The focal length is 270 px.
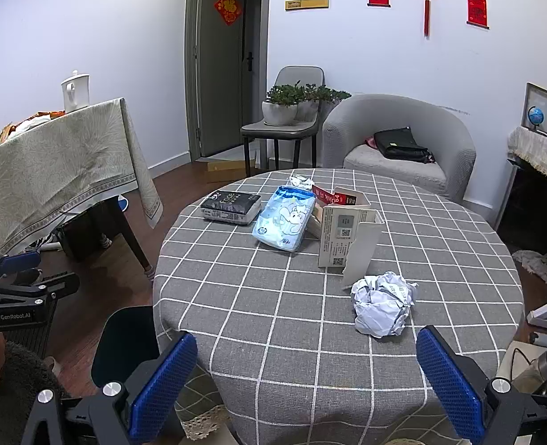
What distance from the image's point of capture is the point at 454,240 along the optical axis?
0.32m

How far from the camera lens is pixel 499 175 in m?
1.29

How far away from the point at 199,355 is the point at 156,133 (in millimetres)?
2369

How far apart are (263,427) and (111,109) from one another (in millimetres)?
826

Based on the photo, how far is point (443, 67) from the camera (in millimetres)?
1231

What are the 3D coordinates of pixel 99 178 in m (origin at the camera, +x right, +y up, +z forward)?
(-0.511, 0.140, 0.678)

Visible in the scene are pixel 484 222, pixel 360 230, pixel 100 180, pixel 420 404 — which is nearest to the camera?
pixel 420 404

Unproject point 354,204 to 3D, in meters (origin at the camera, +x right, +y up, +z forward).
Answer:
(0.084, 0.019, 0.277)

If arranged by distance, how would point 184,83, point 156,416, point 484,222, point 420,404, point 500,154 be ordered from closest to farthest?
point 156,416, point 420,404, point 484,222, point 500,154, point 184,83

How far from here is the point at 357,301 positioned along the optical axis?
20.6 cm

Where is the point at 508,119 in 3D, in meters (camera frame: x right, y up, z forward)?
(1.399, 0.695, 1.124)

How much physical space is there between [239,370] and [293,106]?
1.60 metres

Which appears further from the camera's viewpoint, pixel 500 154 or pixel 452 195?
pixel 500 154

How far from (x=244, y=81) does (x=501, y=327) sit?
124.66 inches

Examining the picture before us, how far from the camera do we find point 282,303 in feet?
0.79

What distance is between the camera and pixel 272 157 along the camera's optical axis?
2.13 meters

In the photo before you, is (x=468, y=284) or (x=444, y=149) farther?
(x=444, y=149)

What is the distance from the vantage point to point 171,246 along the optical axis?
328mm

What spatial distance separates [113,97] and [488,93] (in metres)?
2.55

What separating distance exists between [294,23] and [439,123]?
1197 millimetres

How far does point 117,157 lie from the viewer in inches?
27.53

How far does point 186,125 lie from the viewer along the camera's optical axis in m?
2.42

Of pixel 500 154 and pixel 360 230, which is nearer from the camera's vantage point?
pixel 360 230
